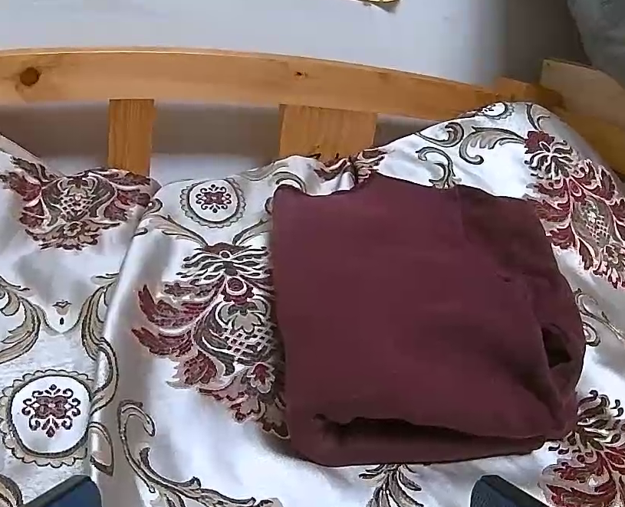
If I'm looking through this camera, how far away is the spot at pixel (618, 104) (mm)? The depth is 644 millimeters.
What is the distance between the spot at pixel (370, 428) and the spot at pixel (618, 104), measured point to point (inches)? About 22.4 inches, straight-line.
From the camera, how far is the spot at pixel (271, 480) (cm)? I'd say 29.8 centimeters.
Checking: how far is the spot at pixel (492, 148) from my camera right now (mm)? Maybe 582 millimeters.
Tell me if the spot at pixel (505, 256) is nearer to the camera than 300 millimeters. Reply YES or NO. NO
